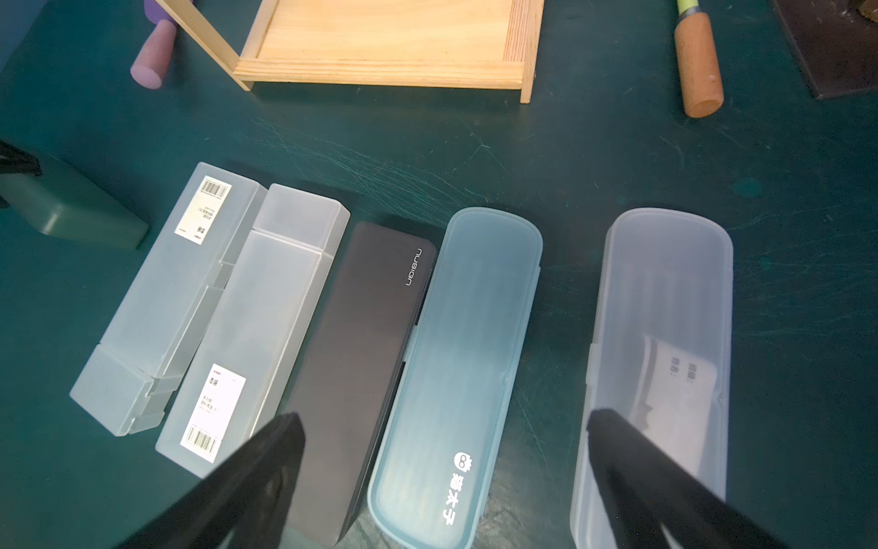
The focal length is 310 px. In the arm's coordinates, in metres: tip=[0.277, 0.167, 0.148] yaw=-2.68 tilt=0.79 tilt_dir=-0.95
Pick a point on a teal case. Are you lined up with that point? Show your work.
Teal case: pixel (437, 454)
Going straight down, the gripper lands at: (469, 399)
Error right in the image ≈ -0.022 m
Error up in the image ≈ -0.031 m
Image right, in the arm's axes = (cos(yaw), sin(yaw)) = (cos(-2.68), sin(-2.68)) = (-0.895, -0.445)
Image up, in the arm's axes = (-sin(yaw), cos(yaw)) = (0.445, -0.895)
Move = error right × image right + error up × image up = -0.022 × (-0.895, -0.445) + (-0.031) × (0.445, -0.895) = (0.006, 0.038) m
New position = tip + move = (0.277, 0.167) + (0.006, 0.038) = (0.283, 0.205) m
Length of the move = √(0.006² + 0.038²) = 0.038 m
Lined up (within 0.02 m)? 0.038 ≥ 0.02, so no
